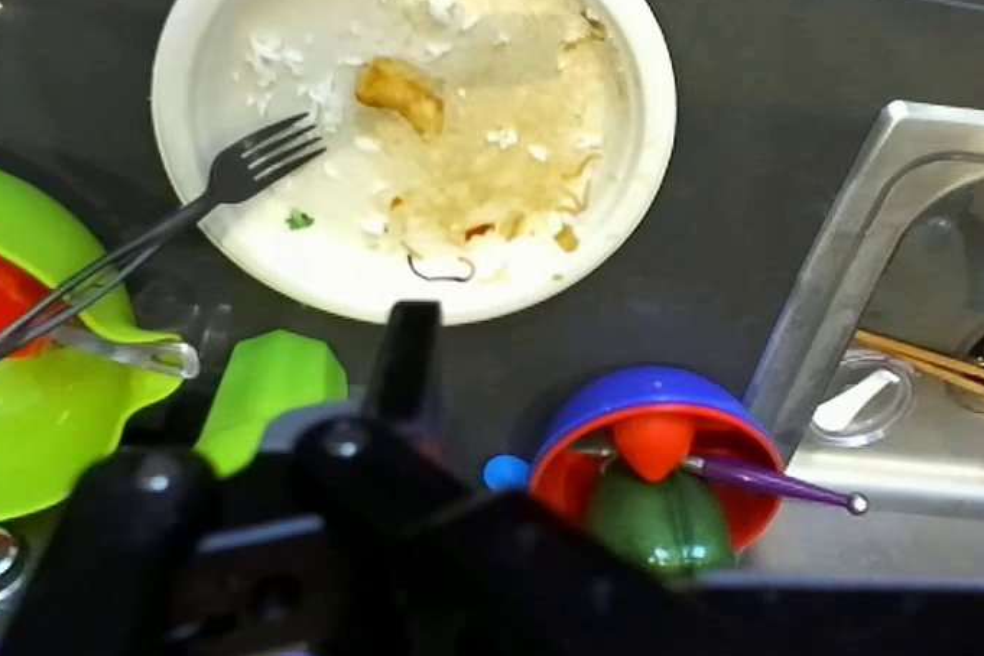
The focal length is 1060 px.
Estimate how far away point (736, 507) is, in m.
0.585
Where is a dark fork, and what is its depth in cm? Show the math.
Pixel: (281, 145)
Endpoints: (9, 324), (312, 125)
Size in pixels = √((312 - 9)² + (324 - 125)²) = 363 px
Real size ≈ 14.8 cm
Depth = focal length · real size / size in pixels = 1060 · 14.8 / 363 = 43.2 cm
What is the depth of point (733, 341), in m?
0.578
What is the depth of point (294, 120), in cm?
47.1
